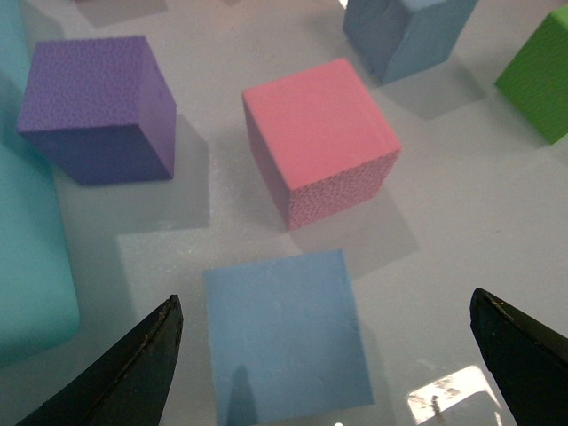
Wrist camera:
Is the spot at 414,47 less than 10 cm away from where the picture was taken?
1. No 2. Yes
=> 1
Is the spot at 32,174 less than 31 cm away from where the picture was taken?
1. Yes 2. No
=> 1
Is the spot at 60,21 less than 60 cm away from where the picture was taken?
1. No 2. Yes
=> 2
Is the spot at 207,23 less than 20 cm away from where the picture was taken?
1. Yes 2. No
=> 2
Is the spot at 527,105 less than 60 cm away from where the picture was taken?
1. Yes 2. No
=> 1
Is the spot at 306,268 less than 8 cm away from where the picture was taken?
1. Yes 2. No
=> 2
